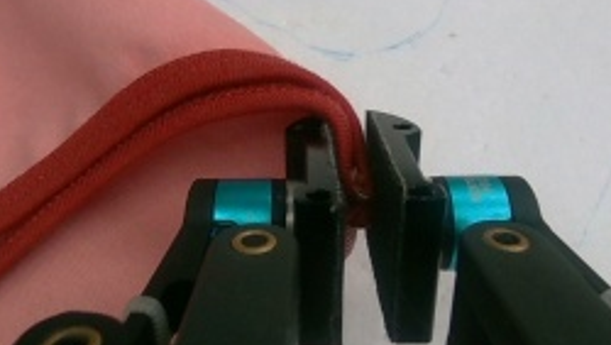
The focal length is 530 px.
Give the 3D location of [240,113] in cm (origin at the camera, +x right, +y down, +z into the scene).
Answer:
(-1.5, -1.3, 11.9)

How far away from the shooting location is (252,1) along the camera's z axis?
18.2cm

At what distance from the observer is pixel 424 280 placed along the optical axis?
88 mm

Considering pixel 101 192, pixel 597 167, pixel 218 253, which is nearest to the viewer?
pixel 218 253

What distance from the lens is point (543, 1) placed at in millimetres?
196

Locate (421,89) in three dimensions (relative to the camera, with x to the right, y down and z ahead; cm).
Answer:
(3.7, -2.7, 17.0)

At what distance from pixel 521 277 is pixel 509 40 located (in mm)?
139

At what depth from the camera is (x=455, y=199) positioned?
0.088 metres

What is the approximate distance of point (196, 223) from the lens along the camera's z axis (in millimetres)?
85

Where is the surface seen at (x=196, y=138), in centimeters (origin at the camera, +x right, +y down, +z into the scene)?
(-2.8, -0.9, 13.4)

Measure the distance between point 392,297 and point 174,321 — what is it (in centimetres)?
3.7

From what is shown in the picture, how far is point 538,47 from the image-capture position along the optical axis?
184 mm

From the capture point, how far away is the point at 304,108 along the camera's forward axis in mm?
117

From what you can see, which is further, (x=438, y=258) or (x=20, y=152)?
(x=20, y=152)

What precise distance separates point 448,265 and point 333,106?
0.144 ft

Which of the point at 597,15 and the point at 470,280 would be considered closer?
the point at 470,280

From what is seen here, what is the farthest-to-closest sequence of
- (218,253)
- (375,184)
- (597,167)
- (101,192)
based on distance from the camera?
(597,167) > (101,192) > (375,184) > (218,253)

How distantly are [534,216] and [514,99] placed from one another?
9.5 centimetres

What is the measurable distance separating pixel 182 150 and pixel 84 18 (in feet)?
0.180

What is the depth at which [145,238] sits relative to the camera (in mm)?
127

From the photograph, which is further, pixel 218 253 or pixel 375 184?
pixel 375 184

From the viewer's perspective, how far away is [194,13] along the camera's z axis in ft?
0.516

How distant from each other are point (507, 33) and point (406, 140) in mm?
106
